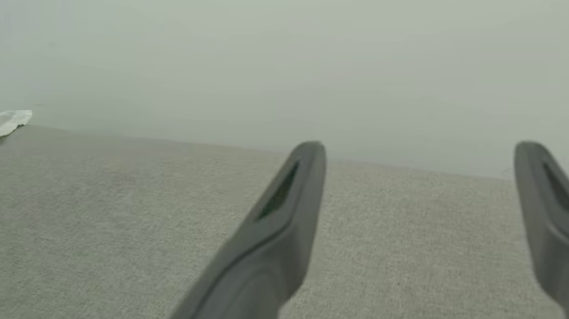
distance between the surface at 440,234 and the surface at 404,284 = 6.5 cm
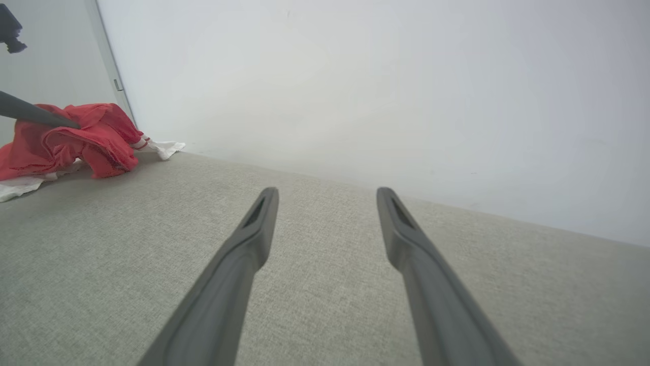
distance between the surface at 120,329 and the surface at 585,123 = 61.9 cm
